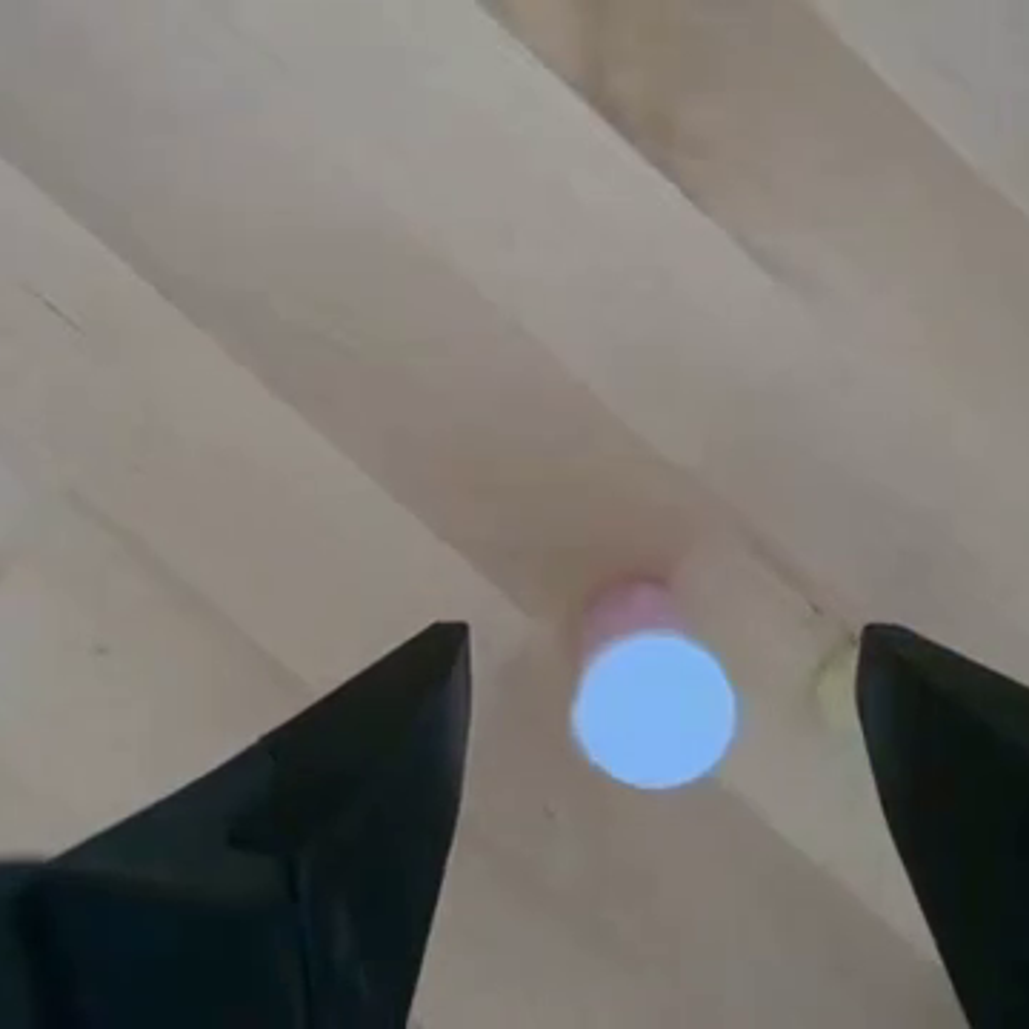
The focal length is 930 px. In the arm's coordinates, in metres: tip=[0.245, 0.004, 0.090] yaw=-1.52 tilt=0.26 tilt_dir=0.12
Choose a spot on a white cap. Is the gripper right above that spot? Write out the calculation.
White cap: pixel (653, 710)
Going straight down, the gripper lands at: (641, 546)
Error right in the image ≈ 0.000 m
Error up in the image ≈ -0.019 m
Image right, in the arm's axes = (cos(yaw), sin(yaw)) = (cos(-1.52), sin(-1.52)) = (0.051, -0.999)
Image up, in the arm's axes = (-sin(yaw), cos(yaw)) = (0.999, 0.051)
Move = error right · image right + error up · image up = 0.000 · (0.051, -0.999) + (-0.019) · (0.999, 0.051) = (-0.019, -0.001) m
Goal = tip + move = (0.245, 0.004) + (-0.019, -0.001) = (0.226, 0.003) m
Distance to move = √((-0.019)² + (-0.001)²) = 0.019 m
Lined up (within 0.02 m)? 0.019 < 0.02, so yes
